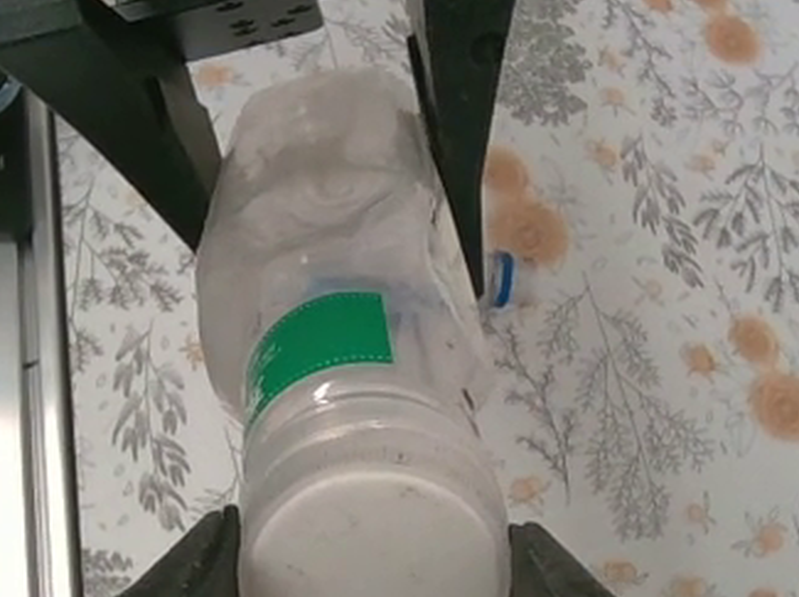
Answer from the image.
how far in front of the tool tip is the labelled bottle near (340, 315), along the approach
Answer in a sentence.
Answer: Ignoring sideways offset, the labelled bottle near (340, 315) is ahead of the fingertips along the tool axis by 4.2 cm.
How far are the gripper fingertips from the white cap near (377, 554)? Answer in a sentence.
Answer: The gap from the gripper tips to the white cap near (377, 554) is around 1.3 cm.
